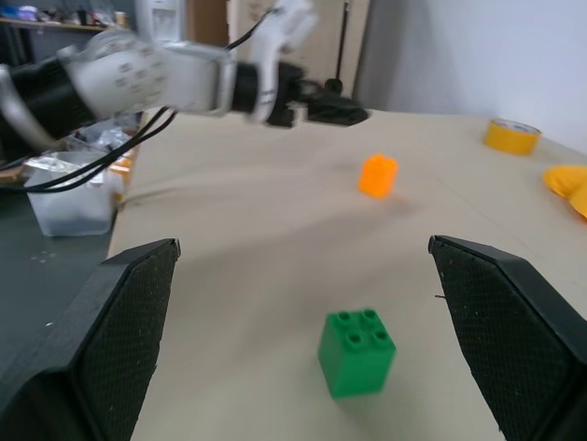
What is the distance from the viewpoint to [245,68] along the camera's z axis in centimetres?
32.5

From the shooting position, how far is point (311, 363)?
0.23 meters

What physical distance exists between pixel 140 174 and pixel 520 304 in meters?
0.42

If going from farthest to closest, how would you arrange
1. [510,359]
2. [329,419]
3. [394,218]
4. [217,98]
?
[394,218] → [217,98] → [329,419] → [510,359]

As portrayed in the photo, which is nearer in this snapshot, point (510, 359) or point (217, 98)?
point (510, 359)

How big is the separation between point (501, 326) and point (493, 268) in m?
0.01

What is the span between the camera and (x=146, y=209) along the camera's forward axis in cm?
36.4

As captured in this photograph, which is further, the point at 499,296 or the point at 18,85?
the point at 18,85

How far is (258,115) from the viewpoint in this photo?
1.112 feet

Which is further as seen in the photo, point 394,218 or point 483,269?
point 394,218

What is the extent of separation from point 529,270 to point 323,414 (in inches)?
6.58

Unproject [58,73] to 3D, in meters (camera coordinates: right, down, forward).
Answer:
(-0.171, -0.107, 0.263)

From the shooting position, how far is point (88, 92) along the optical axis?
270 millimetres

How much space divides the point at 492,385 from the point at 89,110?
0.31m

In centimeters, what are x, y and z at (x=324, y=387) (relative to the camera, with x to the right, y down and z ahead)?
(1.8, 10.0, 22.0)

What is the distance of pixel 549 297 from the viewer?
0.217ft

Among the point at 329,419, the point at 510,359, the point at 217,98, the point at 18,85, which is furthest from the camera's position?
the point at 217,98

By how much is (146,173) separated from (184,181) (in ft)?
0.16

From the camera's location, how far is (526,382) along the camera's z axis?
0.214ft

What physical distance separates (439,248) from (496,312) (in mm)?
28

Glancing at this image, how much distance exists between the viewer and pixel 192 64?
0.988 feet

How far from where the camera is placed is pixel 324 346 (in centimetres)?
22.8

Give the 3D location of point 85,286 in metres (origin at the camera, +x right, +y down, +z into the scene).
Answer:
(-0.040, 0.013, 0.070)
